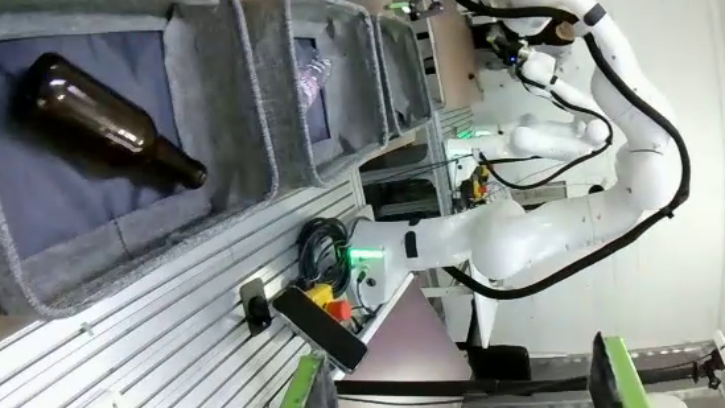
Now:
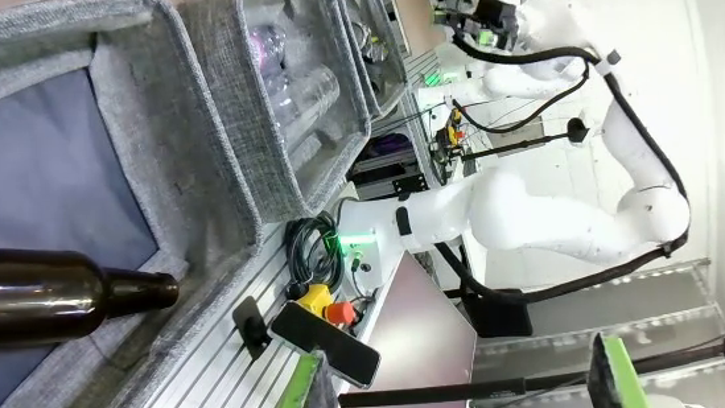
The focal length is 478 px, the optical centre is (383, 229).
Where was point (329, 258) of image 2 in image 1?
[338, 265]
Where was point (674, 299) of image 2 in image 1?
hidden
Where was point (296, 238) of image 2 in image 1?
[309, 239]
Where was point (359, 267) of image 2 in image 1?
[365, 280]
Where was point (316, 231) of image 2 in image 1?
[329, 238]
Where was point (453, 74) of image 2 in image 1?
[486, 132]
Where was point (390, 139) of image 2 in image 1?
[416, 186]
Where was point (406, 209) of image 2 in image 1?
[415, 233]
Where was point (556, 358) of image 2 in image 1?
out of view
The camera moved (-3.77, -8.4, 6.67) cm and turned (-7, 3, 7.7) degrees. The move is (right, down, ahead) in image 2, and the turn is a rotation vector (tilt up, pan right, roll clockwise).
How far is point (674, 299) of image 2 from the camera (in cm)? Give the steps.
Match in image 1: hidden, so can't triangulate
Estimated depth: about 323.7 cm
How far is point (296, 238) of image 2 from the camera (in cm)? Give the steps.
Match in image 1: (309, 239)
Lens distortion: small
With the camera's turn undone = (309, 239) rotated by (7, -3, -7.7) degrees = (281, 192)
Disparity in y = 192 - 238 = -46 px
Pixels from centre = 192 - 229 = -37 px
Depth = (focal length * move down - pixels from centre * move ahead) / disparity = (478 * (-8.4) - (-37) * 6.67) / (-46) = (-4015.2 - (-246.79)) / (-46) = -3768.41 / (-46) = 81.9 cm
